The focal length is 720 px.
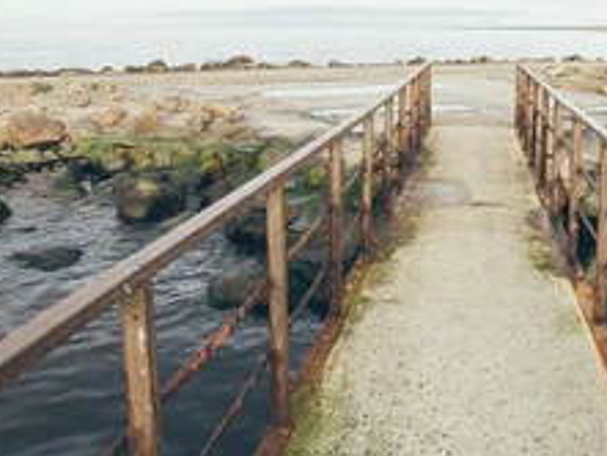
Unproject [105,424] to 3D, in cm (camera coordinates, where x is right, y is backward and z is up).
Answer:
(-126, -570, -129)

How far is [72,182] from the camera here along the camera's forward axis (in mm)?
11492

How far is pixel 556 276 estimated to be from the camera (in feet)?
15.6

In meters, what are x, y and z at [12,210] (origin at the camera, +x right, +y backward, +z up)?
(-3.73, -10.89, 0.35)

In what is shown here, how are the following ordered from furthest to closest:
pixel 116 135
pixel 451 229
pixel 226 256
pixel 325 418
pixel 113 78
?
pixel 113 78 > pixel 116 135 > pixel 226 256 > pixel 451 229 > pixel 325 418

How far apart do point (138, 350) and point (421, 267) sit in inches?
126

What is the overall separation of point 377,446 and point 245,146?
830 cm

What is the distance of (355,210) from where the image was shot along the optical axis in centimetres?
769

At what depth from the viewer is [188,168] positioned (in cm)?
1065

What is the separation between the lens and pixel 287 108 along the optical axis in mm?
14454

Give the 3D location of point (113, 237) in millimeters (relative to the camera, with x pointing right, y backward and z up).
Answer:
(-2153, -9546, -36)

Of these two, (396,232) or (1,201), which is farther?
(1,201)

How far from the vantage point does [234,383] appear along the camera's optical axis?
6.04 m

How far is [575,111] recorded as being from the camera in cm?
471

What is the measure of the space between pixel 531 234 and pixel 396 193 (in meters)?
1.59

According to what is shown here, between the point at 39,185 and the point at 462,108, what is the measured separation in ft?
22.8

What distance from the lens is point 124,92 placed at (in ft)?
59.7

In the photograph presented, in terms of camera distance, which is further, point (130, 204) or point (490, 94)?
point (490, 94)

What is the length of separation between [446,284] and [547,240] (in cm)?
118

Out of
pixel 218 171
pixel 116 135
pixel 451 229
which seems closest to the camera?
pixel 451 229

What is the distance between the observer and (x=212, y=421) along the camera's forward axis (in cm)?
556

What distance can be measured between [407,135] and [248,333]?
2.74 m
